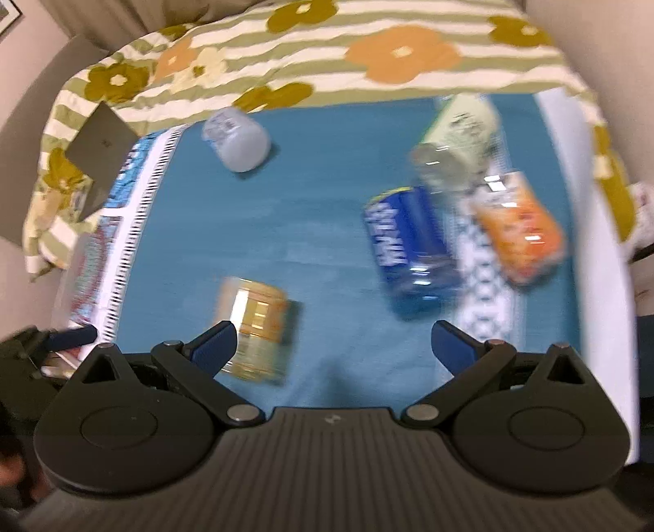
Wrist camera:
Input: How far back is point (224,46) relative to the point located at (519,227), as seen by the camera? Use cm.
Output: approximately 66.7 centimetres
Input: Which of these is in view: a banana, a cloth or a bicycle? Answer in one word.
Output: Cloth
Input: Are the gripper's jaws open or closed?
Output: Wide open
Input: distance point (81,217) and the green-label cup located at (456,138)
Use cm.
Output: approximately 100.5 centimetres
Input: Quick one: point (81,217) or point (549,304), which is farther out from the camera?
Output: point (81,217)
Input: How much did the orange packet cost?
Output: I can't tell its price from the photo.
